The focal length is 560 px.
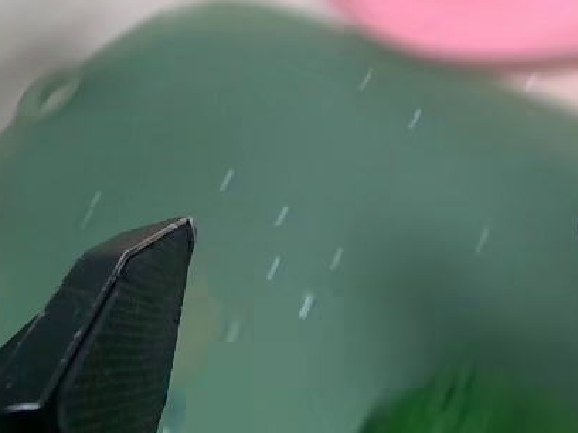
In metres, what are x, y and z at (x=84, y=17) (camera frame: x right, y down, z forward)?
(-0.126, -0.123, 0.349)

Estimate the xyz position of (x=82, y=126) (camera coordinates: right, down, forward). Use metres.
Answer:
(-0.103, -0.046, 0.288)

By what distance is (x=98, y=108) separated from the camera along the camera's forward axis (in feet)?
0.958

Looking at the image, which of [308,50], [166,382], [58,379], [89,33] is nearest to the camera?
[58,379]

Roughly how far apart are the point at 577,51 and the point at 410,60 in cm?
6.9

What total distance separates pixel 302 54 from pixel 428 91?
6.8cm

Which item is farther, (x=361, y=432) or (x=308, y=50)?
(x=308, y=50)

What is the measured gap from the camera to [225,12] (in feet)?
0.996

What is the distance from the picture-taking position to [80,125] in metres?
0.290

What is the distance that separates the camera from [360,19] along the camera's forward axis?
25.3 centimetres

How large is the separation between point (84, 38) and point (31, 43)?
0.135 feet

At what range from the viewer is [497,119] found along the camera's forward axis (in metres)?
0.211

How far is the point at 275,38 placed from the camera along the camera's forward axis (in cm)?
27.8

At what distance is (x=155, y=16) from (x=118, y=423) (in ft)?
0.968

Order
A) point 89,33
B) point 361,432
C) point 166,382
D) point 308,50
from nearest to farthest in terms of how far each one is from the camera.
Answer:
point 166,382
point 361,432
point 308,50
point 89,33

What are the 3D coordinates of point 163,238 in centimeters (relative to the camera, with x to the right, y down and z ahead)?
(-1.9, 0.3, 9.0)

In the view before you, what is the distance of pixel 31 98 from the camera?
0.316 meters

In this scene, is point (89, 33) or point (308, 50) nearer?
point (308, 50)

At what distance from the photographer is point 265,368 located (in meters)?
0.193

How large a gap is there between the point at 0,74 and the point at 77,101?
0.253 feet

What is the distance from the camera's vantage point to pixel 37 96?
31.5 centimetres

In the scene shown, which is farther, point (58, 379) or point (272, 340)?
point (272, 340)

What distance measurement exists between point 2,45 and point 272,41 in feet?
0.631
